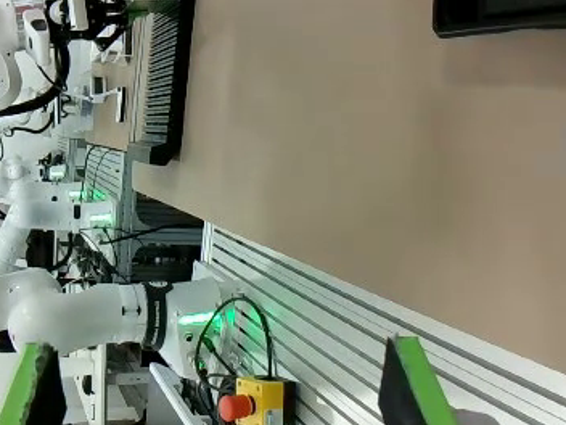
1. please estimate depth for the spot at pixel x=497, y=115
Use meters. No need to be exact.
0.34 m
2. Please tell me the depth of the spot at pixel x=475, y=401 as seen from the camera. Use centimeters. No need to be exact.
52 cm
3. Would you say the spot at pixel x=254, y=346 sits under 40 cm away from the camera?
no
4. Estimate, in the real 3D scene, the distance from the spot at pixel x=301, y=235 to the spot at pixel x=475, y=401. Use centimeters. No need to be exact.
24 cm
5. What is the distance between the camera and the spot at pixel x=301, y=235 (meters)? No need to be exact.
0.56 m
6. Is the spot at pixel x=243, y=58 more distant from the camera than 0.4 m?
yes
